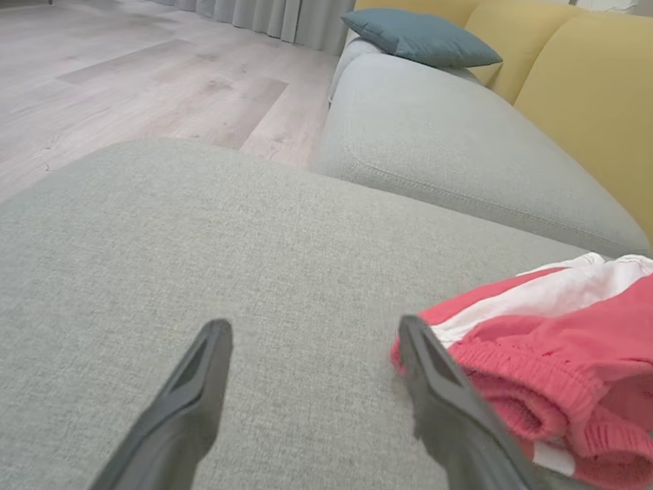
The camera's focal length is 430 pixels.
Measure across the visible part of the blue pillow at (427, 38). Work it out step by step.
Actual size: about 65.1 cm
Opposite edges: (344, 15), (501, 60)
Size in the image = sqrt((501 - 344)^2 + (60 - 15)^2) = 163 px
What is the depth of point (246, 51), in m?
2.66
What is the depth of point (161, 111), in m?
1.49
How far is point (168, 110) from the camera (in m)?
1.52
